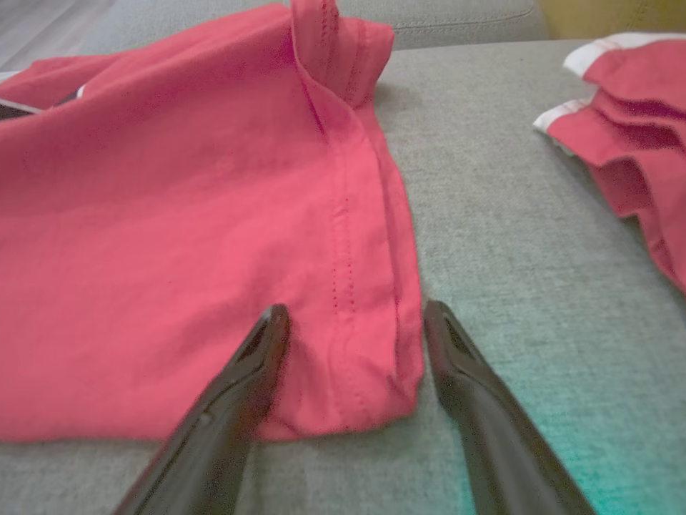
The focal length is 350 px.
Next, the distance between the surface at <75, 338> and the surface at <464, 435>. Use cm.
10.7cm.

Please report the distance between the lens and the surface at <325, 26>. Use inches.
5.6in.

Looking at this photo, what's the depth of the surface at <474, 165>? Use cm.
13.7cm.

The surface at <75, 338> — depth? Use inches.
3.9in.

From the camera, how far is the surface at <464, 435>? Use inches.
2.9in.

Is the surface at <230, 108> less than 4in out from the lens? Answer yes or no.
No.

